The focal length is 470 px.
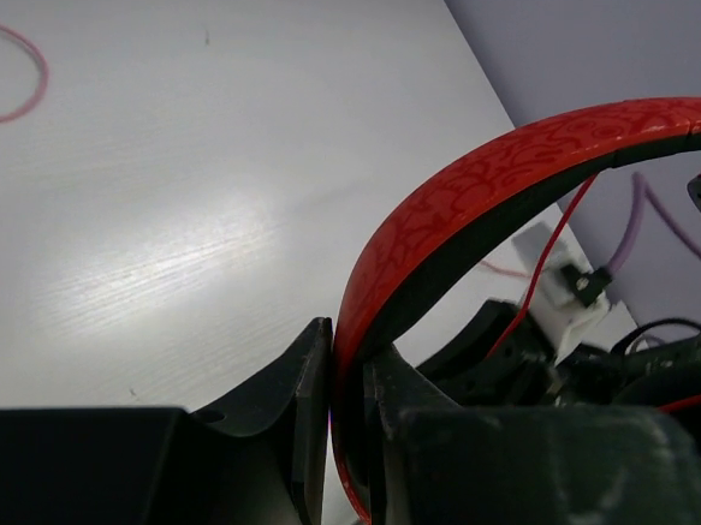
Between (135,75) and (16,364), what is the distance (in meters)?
0.288

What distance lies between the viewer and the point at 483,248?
0.333 feet

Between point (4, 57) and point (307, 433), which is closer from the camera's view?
point (307, 433)

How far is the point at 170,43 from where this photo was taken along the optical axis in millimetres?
501

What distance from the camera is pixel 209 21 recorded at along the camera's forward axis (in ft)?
1.756

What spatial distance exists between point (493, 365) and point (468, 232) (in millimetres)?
215

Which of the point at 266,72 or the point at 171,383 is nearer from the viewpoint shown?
the point at 171,383

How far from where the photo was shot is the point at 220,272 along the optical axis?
0.444 m

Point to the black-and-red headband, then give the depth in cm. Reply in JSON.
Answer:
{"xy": [482, 186], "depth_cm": 9.6}

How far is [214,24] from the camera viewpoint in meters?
0.538

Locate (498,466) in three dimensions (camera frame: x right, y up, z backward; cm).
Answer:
(1.0, -1.3, -3.0)

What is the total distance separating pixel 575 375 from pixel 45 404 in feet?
1.233

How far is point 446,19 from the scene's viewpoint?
77.5cm

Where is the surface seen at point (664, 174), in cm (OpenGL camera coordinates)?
(43.9, 12.3, -64.2)

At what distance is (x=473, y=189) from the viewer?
0.318ft

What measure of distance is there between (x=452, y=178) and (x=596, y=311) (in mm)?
219

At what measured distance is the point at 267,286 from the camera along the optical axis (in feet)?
1.518

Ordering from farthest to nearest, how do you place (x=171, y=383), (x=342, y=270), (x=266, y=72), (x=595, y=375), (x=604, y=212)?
(x=604, y=212) → (x=266, y=72) → (x=342, y=270) → (x=171, y=383) → (x=595, y=375)
